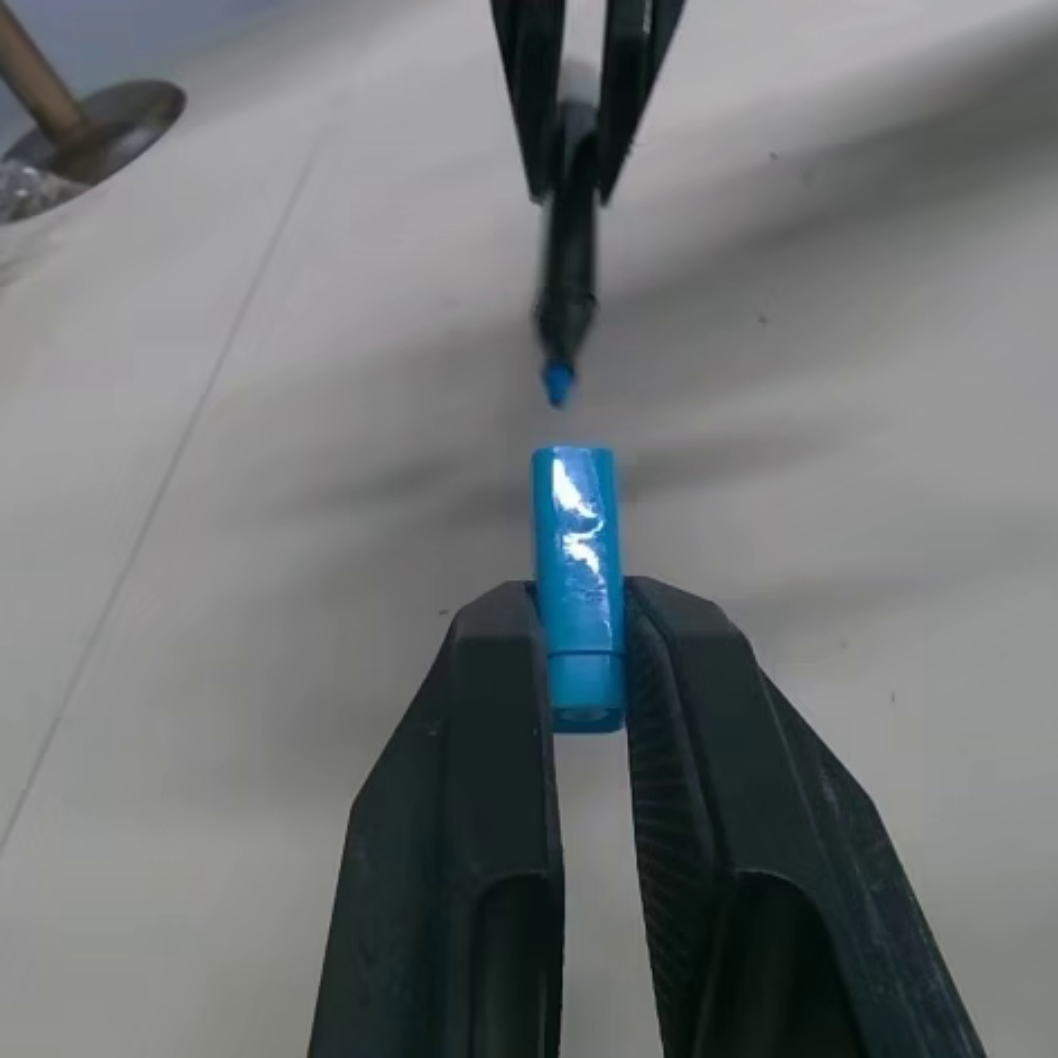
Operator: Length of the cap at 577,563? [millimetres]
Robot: 35mm
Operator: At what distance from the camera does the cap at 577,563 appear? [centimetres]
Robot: 10cm
